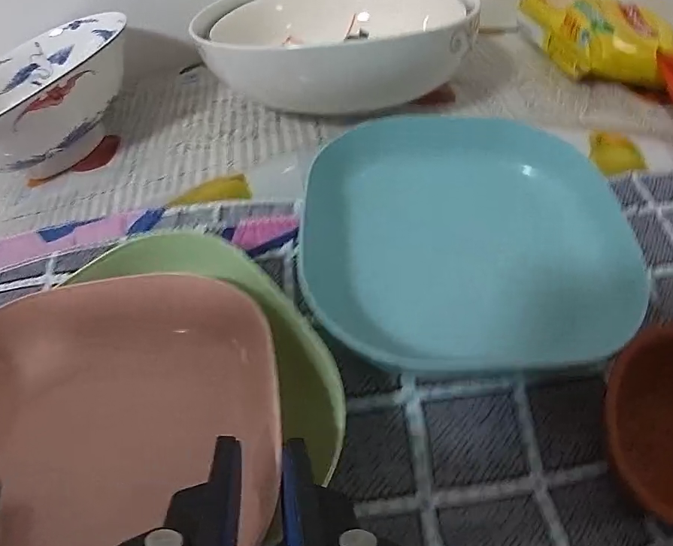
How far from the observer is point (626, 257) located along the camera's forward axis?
0.481 feet

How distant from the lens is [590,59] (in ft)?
0.84

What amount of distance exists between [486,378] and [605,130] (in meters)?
0.19

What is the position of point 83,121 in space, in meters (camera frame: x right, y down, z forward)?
(-0.146, -0.096, 0.238)

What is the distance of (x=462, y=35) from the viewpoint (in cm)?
21.0

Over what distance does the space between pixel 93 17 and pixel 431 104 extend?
0.25 meters

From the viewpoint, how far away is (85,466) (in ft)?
0.41

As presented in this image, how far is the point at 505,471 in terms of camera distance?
126 millimetres

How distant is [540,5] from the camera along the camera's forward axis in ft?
0.93

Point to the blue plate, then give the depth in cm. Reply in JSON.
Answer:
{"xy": [462, 251], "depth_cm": 17.8}

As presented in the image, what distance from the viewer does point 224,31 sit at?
0.869 ft

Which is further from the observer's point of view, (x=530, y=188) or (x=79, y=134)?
(x=79, y=134)

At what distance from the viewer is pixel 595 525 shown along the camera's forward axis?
0.11 meters

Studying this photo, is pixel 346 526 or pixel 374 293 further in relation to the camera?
pixel 374 293

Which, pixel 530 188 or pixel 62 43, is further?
pixel 62 43

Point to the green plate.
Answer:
(297, 349)

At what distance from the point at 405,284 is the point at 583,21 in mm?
245

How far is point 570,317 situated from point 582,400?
3.0 cm

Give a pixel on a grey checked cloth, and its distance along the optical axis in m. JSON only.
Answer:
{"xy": [477, 447], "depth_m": 0.131}

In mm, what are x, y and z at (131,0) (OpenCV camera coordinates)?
(-145, -218, 289)
